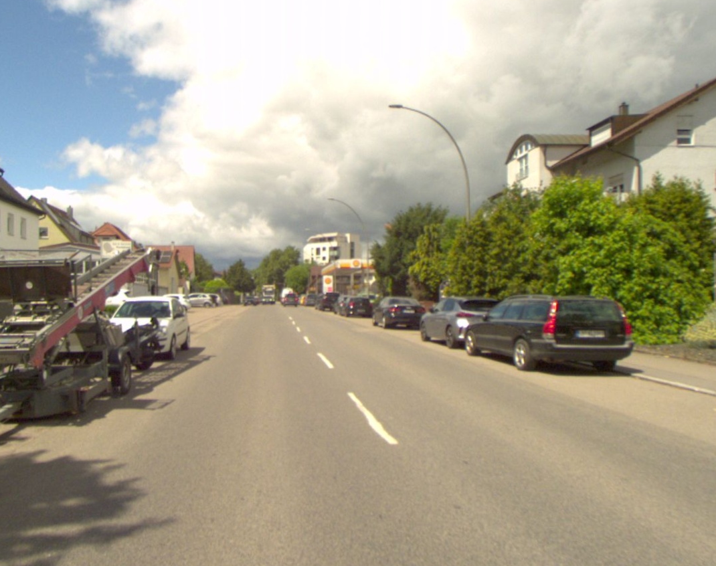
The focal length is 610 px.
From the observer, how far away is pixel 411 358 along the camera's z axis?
50.2ft

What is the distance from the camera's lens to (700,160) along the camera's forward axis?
3709 cm

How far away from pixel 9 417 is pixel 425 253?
32.3 meters

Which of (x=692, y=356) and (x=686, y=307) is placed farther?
(x=686, y=307)

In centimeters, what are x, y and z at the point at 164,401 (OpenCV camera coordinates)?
(-307, 186, 914)

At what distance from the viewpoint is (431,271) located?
36.7 m

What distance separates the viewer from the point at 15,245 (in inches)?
1400

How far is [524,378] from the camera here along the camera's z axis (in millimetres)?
12290

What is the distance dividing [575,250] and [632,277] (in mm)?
1548

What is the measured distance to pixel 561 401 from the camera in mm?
9799

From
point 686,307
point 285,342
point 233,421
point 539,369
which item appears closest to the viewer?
point 233,421

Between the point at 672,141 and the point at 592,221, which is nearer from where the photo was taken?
the point at 592,221

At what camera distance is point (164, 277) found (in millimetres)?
64790

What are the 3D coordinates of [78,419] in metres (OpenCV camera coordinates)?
(-3.48, 1.68, 7.05)

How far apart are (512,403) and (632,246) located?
998 cm

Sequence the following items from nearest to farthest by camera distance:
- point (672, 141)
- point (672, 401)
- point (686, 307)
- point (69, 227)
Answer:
point (672, 401) → point (686, 307) → point (672, 141) → point (69, 227)

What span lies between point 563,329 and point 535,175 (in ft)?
111

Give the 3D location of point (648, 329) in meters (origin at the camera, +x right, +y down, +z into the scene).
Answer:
(7.19, 1.21, 16.80)

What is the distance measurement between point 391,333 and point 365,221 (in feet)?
101

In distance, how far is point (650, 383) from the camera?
11.6 meters

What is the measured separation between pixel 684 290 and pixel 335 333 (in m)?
11.2

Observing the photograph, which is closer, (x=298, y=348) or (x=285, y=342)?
(x=298, y=348)

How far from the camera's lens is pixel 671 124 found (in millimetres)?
36917
